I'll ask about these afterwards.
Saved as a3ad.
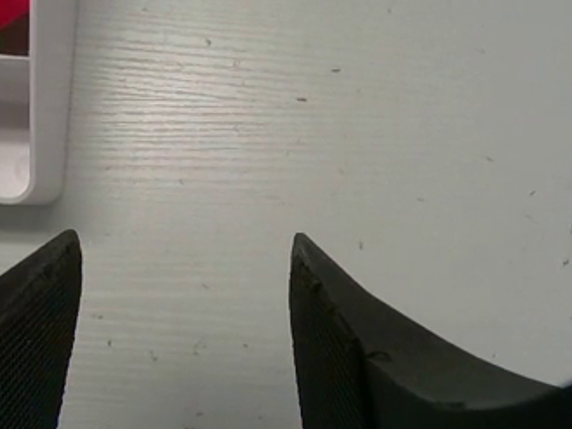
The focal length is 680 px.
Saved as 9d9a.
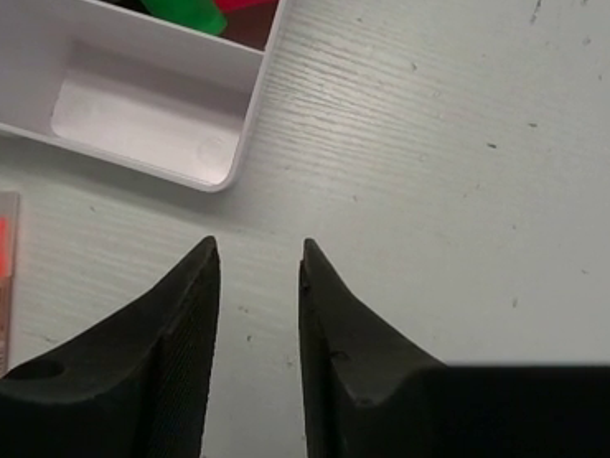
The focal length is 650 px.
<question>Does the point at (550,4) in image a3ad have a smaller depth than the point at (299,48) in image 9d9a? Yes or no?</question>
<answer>No.</answer>
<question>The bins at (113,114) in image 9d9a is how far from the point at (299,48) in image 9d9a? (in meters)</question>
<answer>Roughly 0.091 m.</answer>
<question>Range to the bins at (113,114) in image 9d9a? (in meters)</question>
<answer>Roughly 0.288 m.</answer>
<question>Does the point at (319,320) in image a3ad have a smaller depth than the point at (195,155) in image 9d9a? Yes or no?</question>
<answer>Yes.</answer>
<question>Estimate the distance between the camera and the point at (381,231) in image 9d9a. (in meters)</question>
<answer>Roughly 0.302 m.</answer>
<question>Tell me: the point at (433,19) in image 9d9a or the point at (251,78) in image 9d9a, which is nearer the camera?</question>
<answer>The point at (251,78) in image 9d9a.</answer>
